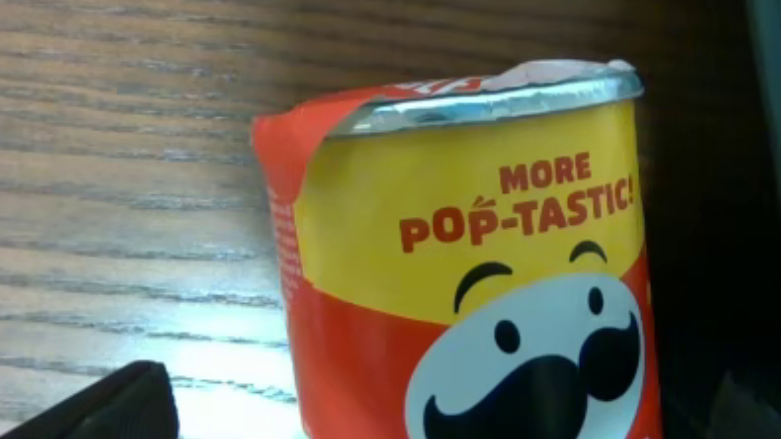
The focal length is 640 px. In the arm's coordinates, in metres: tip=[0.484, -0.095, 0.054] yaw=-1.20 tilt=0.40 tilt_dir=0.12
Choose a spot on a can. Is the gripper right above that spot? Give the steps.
Can: pixel (473, 311)
Where the gripper would land: (431, 398)
Gap right in the picture ≈ 0.005 m
Gap up in the picture ≈ 0.015 m
Picture right, in the arm's axes = (cos(yaw), sin(yaw)) = (cos(-1.20), sin(-1.20)) = (0.362, -0.932)
Picture up, in the arm's axes = (-sin(yaw), cos(yaw)) = (0.932, 0.362)
Move = gap right × picture right + gap up × picture up = 0.005 × (0.362, -0.932) + 0.015 × (0.932, 0.362) = (0.016, 0.001) m
New position = tip + move = (0.484, -0.095) + (0.016, 0.001) = (0.500, -0.094) m
Distance to move = √(0.016² + 0.001²) = 0.016 m
Lined up (within 0.02 m)? 0.016 < 0.02, so yes
